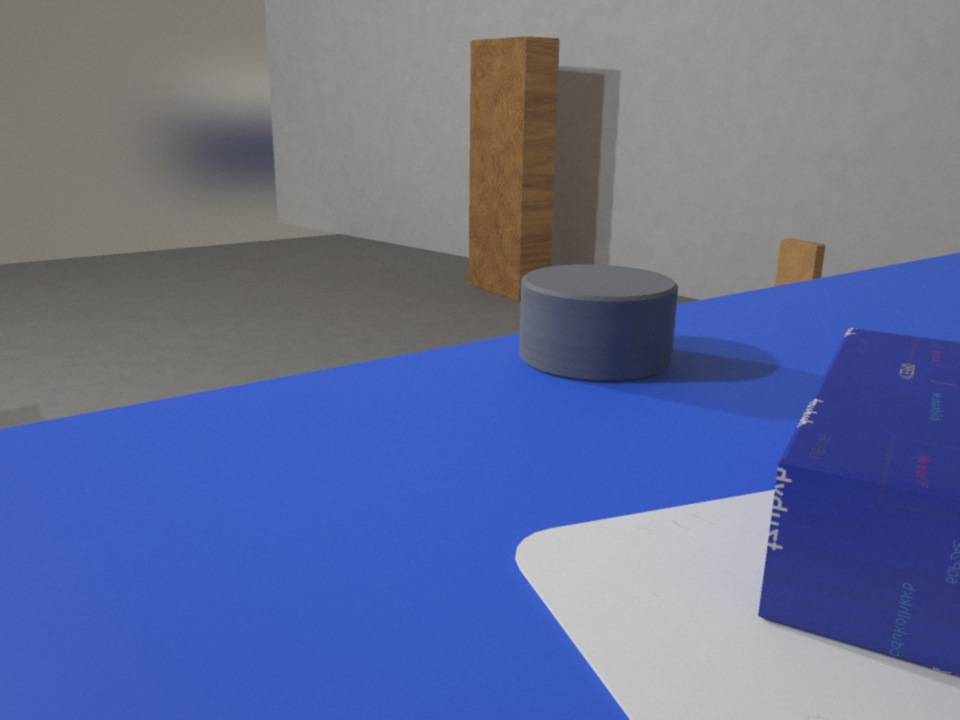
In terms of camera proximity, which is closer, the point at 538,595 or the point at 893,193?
the point at 538,595

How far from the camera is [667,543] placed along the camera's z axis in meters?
0.150

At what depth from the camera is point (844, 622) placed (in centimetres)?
12.2

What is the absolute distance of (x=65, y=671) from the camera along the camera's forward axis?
0.116 meters

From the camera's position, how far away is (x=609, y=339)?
0.752 feet

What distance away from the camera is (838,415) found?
136 millimetres

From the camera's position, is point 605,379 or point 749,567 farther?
point 605,379

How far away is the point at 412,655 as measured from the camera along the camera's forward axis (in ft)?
0.395

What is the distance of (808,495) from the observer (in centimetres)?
11.9

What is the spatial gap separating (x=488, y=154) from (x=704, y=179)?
857 millimetres

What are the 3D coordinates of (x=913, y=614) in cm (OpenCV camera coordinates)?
(6.0, 3.6, 11.6)

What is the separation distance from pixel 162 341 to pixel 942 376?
2837 mm

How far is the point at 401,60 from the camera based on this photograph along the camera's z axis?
4215 mm

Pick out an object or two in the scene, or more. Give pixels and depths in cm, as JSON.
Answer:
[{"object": "cylinder", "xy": [597, 322], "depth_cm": 22.8}]

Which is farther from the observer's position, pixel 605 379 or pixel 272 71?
pixel 272 71

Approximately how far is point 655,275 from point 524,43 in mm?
3006

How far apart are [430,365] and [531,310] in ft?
0.112

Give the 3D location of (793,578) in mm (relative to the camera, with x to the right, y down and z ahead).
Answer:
(46, 32, 124)
